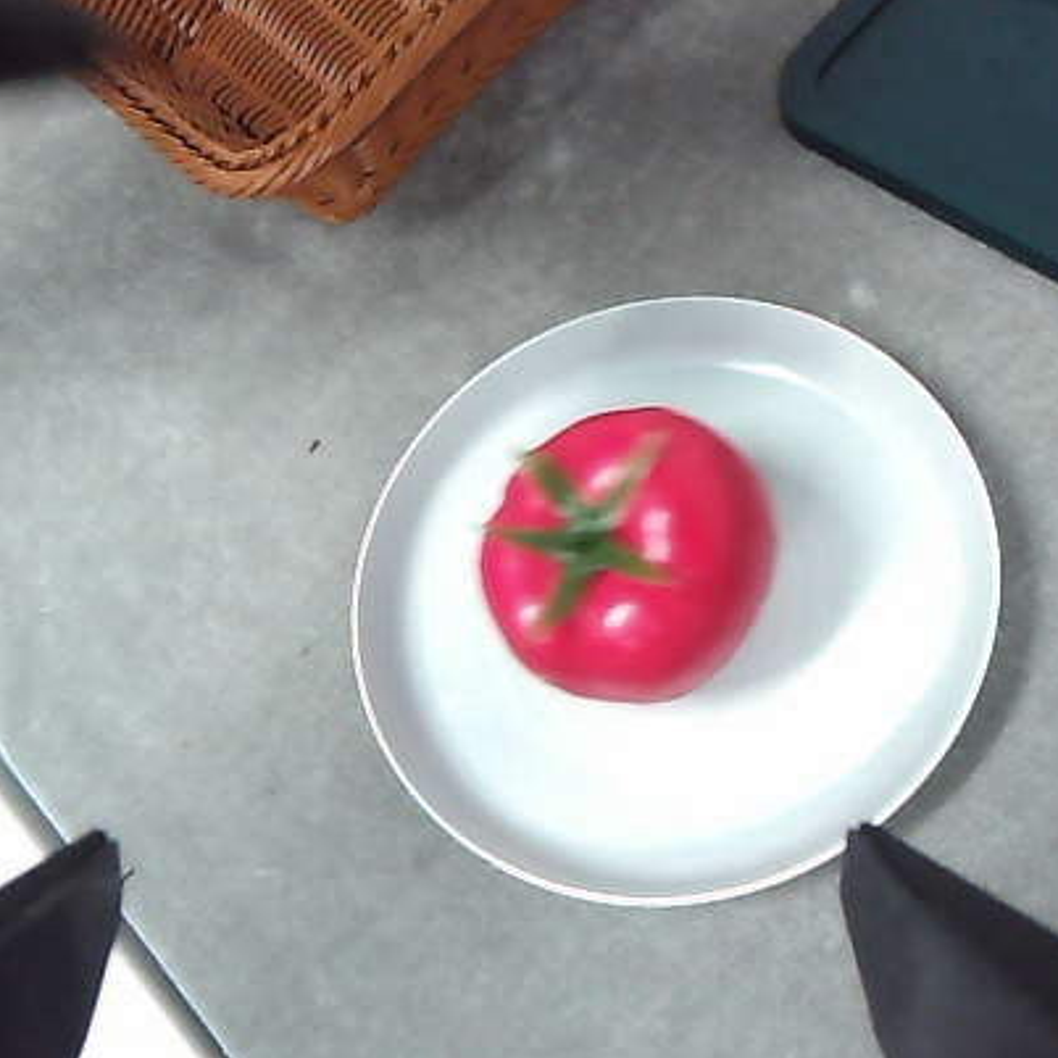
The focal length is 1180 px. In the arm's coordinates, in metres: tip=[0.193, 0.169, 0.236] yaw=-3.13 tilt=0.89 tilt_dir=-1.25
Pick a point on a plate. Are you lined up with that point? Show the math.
Plate: pixel (714, 793)
Going straight down, the gripper lands at: (774, 1051)
Gap right in the picture ≈ -0.008 m
Gap up in the picture ≈ 0.065 m
Picture right, in the arm's axes = (cos(yaw), sin(yaw)) = (cos(-3.13), sin(-3.13)) = (-1.000, -0.012)
Picture up, in the arm's axes = (-sin(yaw), cos(yaw)) = (0.012, -1.000)
Move = gap right × picture right + gap up × picture up = -0.008 × (-1.000, -0.012) + 0.065 × (0.012, -1.000) = (0.009, -0.065) m
Target = tip + move = (0.193, 0.169) + (0.009, -0.065) = (0.202, 0.104) m
Length of the move = √(0.009² + (-0.065)²) = 0.066 m
Lined up (within 0.02 m)? 0.066 ≥ 0.02, so no
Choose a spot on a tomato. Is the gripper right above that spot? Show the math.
Tomato: pixel (627, 556)
Going straight down, the gripper lands at: (774, 1051)
Gap right in the picture ≈ -0.017 m
Gap up in the picture ≈ 0.114 m
Picture right, in the arm's axes = (cos(yaw), sin(yaw)) = (cos(-3.13), sin(-3.13)) = (-1.000, -0.012)
Picture up, in the arm's axes = (-sin(yaw), cos(yaw)) = (0.012, -1.000)
Move = gap right × picture right + gap up × picture up = -0.017 × (-1.000, -0.012) + 0.114 × (0.012, -1.000) = (0.018, -0.114) m
Target = tip + move = (0.193, 0.169) + (0.018, -0.114) = (0.211, 0.055) m
Length of the move = √(0.018² + (-0.114)²) = 0.115 m
Lined up (within 0.02 m)? 0.115 ≥ 0.02, so no
